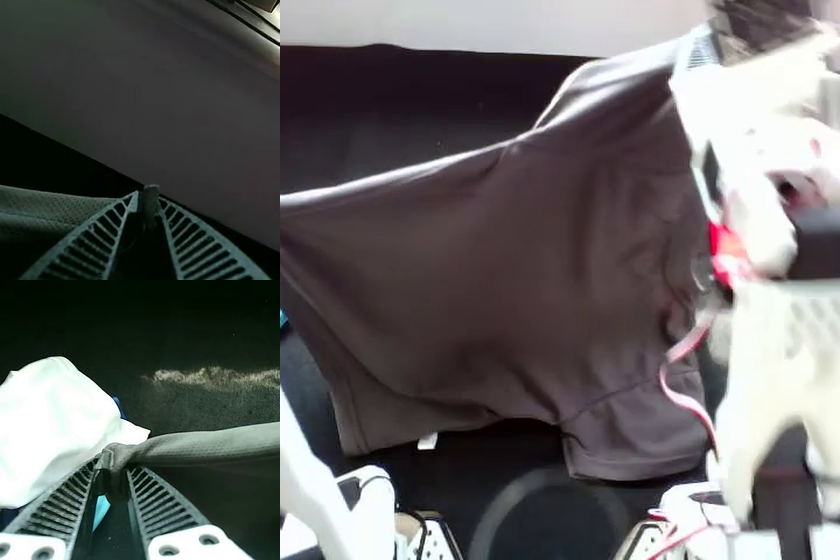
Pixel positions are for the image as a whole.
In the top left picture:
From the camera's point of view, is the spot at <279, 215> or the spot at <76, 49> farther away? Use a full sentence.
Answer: Depth comparison of the spot at <76, 49> and the spot at <279, 215>: the farther is the spot at <279, 215>.
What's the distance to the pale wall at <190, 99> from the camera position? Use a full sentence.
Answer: From where the picture was taken, the pale wall at <190, 99> is about 16.0 inches away.
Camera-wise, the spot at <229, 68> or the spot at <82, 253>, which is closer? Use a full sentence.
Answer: In this photo, of the spot at <229, 68> and the spot at <82, 253>, the one closer to the camera is the spot at <82, 253>.
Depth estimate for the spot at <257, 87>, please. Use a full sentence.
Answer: In camera coordinates, the spot at <257, 87> has a depth of 14.7 inches.
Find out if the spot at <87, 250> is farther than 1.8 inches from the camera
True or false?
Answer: True.
